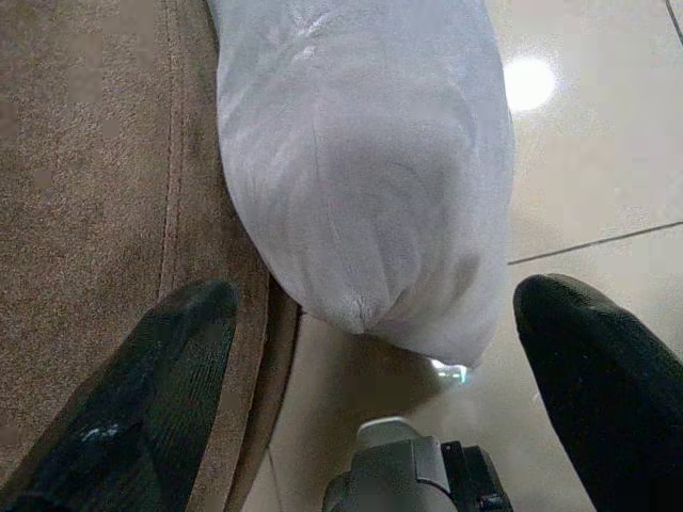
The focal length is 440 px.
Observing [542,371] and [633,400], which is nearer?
[633,400]

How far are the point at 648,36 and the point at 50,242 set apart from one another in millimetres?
591

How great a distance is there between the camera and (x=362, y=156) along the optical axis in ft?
0.402

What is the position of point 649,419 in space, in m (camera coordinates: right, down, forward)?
(0.043, 0.023, 0.061)

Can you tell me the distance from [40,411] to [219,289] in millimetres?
110

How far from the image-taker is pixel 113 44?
181 mm

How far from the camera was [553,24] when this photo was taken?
495 millimetres

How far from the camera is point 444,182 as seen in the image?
130mm

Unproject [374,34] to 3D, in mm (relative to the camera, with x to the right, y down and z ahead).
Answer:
(9, -68, 133)

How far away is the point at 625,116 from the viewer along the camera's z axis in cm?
47.3

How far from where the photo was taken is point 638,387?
0.205ft

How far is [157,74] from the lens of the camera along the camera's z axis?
7.48 inches

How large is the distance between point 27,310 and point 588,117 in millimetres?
529

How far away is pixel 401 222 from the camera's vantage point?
133mm

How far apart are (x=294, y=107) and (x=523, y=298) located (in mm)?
88

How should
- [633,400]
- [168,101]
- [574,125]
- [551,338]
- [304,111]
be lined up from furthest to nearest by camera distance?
1. [574,125]
2. [168,101]
3. [304,111]
4. [551,338]
5. [633,400]

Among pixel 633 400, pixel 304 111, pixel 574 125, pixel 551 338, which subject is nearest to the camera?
pixel 633 400

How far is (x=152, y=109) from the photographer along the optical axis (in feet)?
0.612

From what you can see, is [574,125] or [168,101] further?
[574,125]

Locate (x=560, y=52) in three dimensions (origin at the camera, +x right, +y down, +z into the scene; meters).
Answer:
(0.243, -0.229, 0.490)

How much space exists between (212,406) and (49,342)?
0.104 m

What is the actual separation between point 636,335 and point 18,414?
18.3 cm
